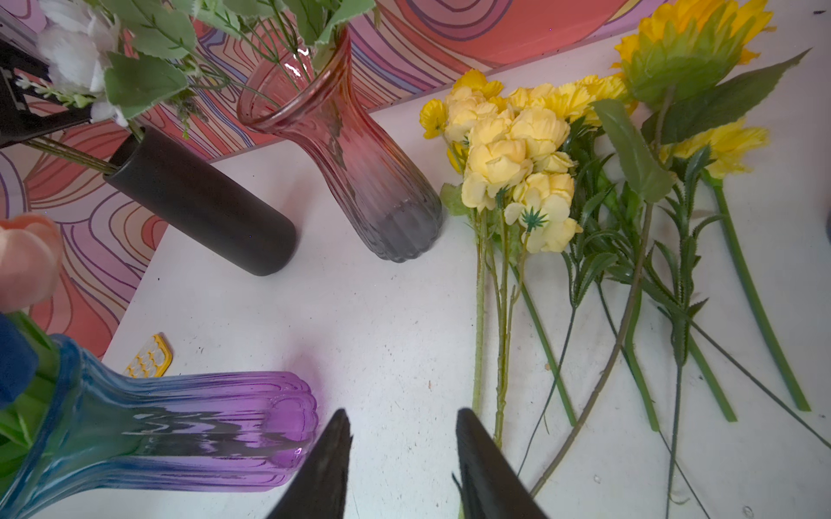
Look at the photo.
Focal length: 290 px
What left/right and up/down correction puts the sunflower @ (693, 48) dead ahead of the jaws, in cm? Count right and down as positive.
(+21.0, -12.1)
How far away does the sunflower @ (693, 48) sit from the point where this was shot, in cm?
21.1
